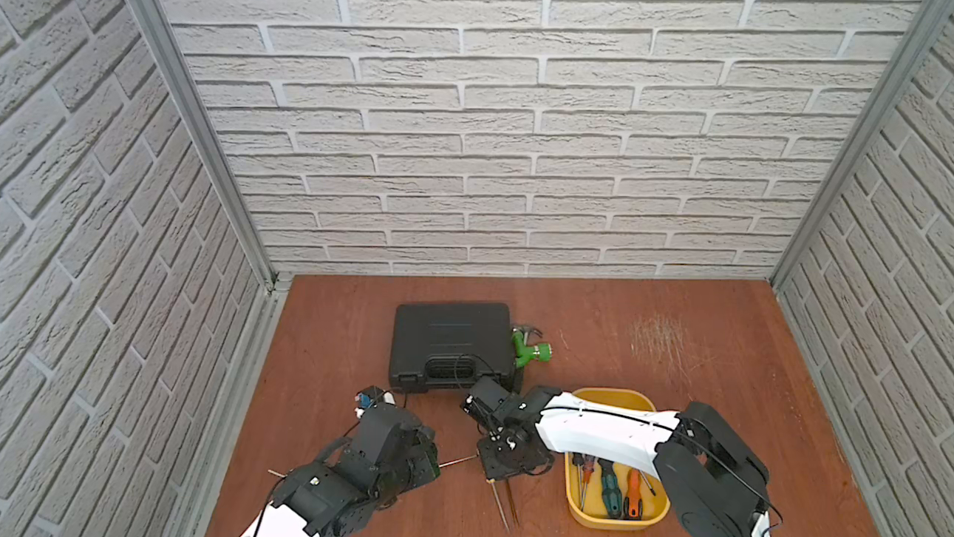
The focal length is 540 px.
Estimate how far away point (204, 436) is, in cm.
102.4
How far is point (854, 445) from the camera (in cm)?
101.2
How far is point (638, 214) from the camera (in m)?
1.138
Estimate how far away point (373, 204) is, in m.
1.124
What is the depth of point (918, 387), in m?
0.856
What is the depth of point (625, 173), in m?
1.062
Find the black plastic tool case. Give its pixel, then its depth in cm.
(438, 348), 102.3 cm
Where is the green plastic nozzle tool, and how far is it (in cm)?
(542, 353), 106.3 cm
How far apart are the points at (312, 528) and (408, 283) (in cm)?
76.8
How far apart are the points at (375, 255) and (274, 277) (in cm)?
24.6
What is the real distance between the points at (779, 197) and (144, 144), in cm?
116.4
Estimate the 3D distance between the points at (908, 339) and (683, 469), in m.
0.619
